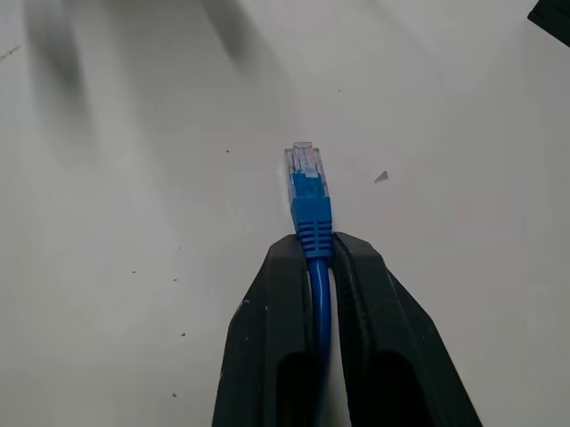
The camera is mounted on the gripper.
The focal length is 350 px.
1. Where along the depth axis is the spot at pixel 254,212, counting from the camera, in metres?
Approximately 0.114 metres.
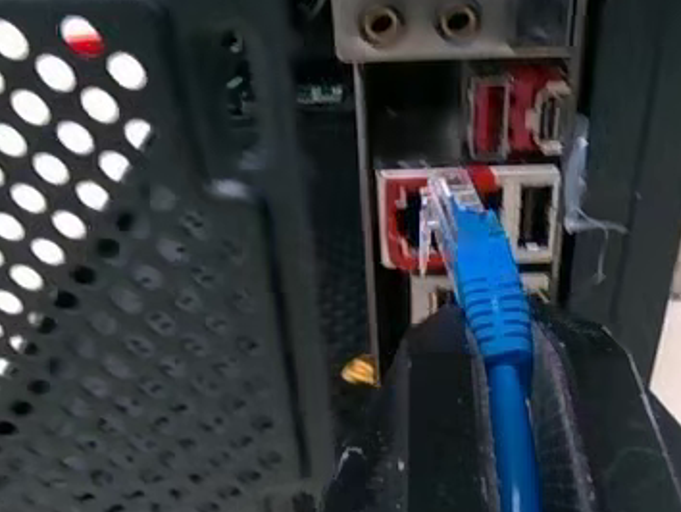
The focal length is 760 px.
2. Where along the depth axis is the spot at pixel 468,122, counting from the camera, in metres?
Approximately 0.130 metres.
